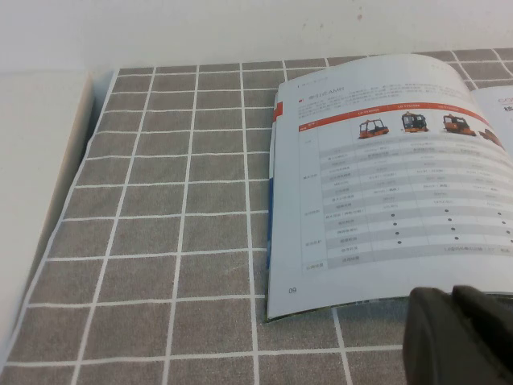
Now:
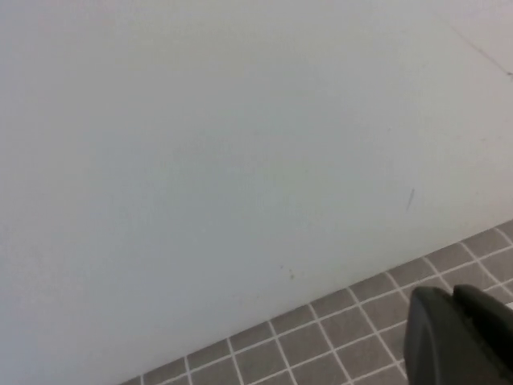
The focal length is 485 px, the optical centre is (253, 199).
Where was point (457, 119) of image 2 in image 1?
out of view
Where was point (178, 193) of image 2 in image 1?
out of view
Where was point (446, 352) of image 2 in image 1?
on the gripper
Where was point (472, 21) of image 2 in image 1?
out of view
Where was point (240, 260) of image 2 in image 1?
out of view
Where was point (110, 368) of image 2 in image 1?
[167, 29]
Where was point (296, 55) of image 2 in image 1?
out of view
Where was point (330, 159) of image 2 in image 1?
out of view
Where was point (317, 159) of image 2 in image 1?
out of view
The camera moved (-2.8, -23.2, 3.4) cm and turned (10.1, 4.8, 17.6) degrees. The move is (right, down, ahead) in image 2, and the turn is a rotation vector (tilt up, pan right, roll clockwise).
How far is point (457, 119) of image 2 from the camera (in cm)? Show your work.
Match in image 1: out of view, so can't triangulate
Depth by eye ≈ 51.2 cm
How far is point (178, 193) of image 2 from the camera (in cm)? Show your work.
Match in image 1: out of view, so can't triangulate
Depth by eye ≈ 43.7 cm
